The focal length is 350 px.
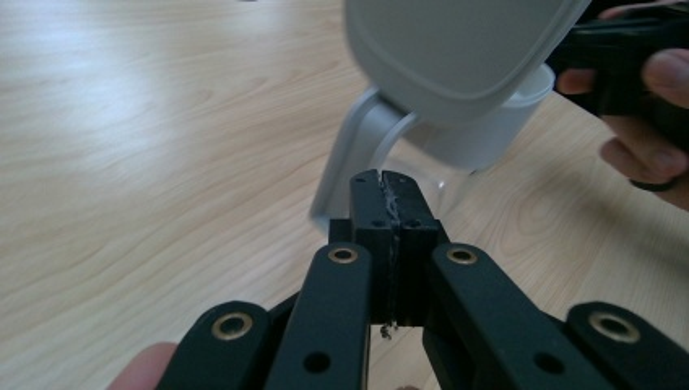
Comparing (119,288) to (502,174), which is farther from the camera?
(502,174)

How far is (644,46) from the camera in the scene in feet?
0.639

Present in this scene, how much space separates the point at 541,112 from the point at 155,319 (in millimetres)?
412

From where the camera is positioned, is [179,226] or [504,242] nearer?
[179,226]

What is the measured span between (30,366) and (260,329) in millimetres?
128

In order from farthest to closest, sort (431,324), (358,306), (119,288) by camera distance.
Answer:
(119,288) → (431,324) → (358,306)

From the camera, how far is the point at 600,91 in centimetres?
21.9

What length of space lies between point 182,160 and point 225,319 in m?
0.175

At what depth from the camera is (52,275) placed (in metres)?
0.150

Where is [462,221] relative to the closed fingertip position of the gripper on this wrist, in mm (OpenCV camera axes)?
(69, 16, 125)

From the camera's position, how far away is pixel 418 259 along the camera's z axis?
3.26 inches

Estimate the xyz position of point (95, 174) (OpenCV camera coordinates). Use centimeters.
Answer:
(-13.5, -1.1, 19.0)

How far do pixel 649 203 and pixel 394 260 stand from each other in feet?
1.149

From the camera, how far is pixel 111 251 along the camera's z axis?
0.538 feet

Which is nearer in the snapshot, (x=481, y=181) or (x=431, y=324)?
(x=431, y=324)

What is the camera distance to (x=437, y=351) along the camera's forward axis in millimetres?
75

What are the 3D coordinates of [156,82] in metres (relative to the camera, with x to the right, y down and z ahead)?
(-0.137, -0.083, 0.256)

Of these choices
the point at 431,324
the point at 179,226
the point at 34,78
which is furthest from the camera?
the point at 34,78

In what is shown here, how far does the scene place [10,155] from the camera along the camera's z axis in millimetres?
185

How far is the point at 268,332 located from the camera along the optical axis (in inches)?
2.38

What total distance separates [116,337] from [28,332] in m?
0.030

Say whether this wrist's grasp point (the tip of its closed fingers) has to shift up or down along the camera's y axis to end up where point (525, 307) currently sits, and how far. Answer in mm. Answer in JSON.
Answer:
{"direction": "down", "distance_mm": 17}

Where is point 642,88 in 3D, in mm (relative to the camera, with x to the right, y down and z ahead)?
(176, -63, 207)

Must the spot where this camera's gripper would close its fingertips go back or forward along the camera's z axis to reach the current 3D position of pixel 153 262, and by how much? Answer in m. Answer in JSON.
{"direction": "forward", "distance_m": 0.054}

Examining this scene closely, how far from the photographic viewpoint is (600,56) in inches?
8.15

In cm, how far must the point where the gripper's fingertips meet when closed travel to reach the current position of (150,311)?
11.2

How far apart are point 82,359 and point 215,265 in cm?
6.1
